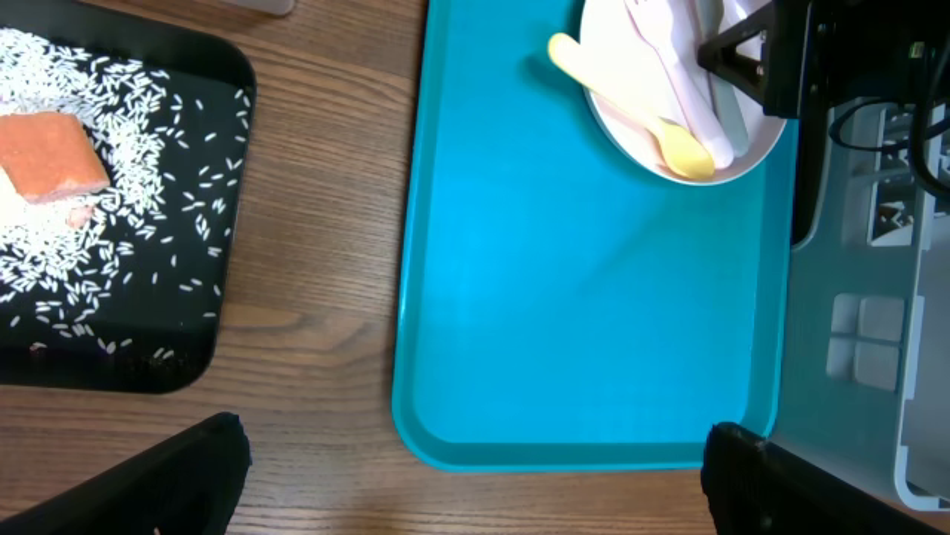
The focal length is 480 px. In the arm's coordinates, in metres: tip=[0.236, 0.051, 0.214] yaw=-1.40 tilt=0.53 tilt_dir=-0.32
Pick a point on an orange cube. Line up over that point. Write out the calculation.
Orange cube: at (54, 153)
Going straight down, the gripper lands at: (381, 323)
Offset right in the picture ≈ -0.167 m
Offset up in the picture ≈ 0.092 m
Picture right, in the arm's axes = (cos(yaw), sin(yaw)) = (cos(-1.40), sin(-1.40)) = (0.170, -0.985)
Picture up, in the arm's axes = (-sin(yaw), cos(yaw)) = (0.985, 0.170)
Move = offset right · picture right + offset up · picture up = -0.167 · (0.170, -0.985) + 0.092 · (0.985, 0.170) = (0.062, 0.180) m
Target = tip + move = (0.236, 0.051) + (0.062, 0.180) = (0.298, 0.231) m
Length of the move = √(0.062² + 0.180²) = 0.190 m
Lined up before the move (within 0.02 m)? 0.190 ≥ 0.02, so no
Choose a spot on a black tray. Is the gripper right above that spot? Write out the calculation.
Black tray: at (178, 305)
Going straight down, the gripper lands at: (381, 323)
Offset right in the picture ≈ -0.116 m
Offset up in the picture ≈ 0.013 m
Picture right, in the arm's axes = (cos(yaw), sin(yaw)) = (cos(-1.40), sin(-1.40)) = (0.170, -0.985)
Picture up, in the arm's axes = (-sin(yaw), cos(yaw)) = (0.985, 0.170)
Move = offset right · picture right + offset up · picture up = -0.116 · (0.170, -0.985) + 0.013 · (0.985, 0.170) = (-0.007, 0.116) m
Target = tip + move = (0.236, 0.051) + (-0.007, 0.116) = (0.229, 0.167) m
Length of the move = √((-0.007)² + 0.116²) = 0.116 m
Lined up (within 0.02 m)? 0.116 ≥ 0.02, so no
